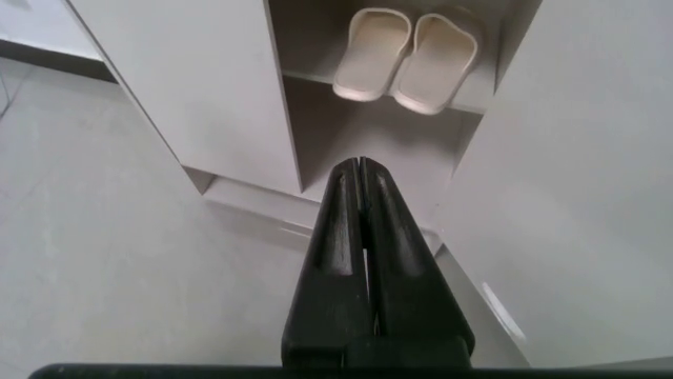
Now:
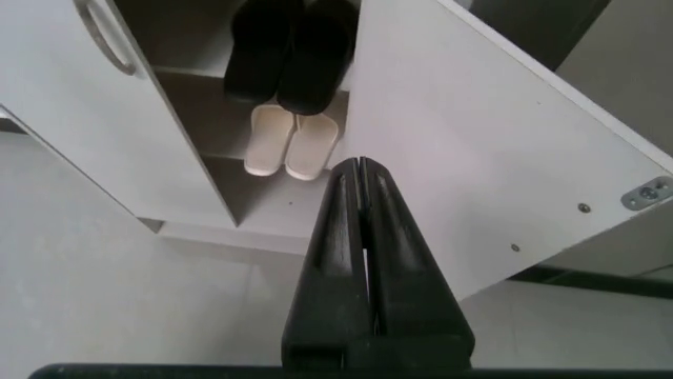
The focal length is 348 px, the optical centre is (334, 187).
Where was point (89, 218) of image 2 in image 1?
[132, 169]
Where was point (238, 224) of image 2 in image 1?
[304, 188]
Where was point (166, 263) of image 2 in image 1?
[207, 232]
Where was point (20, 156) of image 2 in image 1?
[77, 97]
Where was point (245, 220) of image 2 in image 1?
[315, 183]
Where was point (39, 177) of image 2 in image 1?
[90, 119]
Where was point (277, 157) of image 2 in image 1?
[382, 79]
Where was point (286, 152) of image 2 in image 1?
[395, 76]
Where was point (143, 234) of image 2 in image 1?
[187, 193]
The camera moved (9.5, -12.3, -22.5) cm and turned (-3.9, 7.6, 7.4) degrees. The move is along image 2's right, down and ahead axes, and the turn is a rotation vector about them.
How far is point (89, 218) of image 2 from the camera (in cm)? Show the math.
In image 1: (132, 169)
Lens distortion: small
Corrected for the turn = (132, 169) rotated by (3.9, -7.6, -7.4) degrees = (62, 174)
Disparity in y = 174 - 218 = -44 px
Pixels from centre = 174 - 187 = -13 px
Depth = (focal length * move down - pixels from centre * move ahead) / disparity = (348 * (-12.3) - (-13) * (-22.5)) / (-44) = (-4280.4 - 292.5) / (-44) = -4572.9 / (-44) = 103.9 cm
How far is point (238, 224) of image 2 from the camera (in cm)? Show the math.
In image 1: (304, 188)
Lens distortion: small
Corrected for the turn = (304, 188) rotated by (3.9, -7.6, -7.4) degrees = (256, 171)
Disparity in y = 171 - 224 = -53 px
Pixels from centre = 171 - 187 = -16 px
Depth = (focal length * move down - pixels from centre * move ahead) / disparity = (348 * (-12.3) - (-16) * (-22.5)) / (-53) = (-4280.4 - 360) / (-53) = -4640.4 / (-53) = 87.6 cm
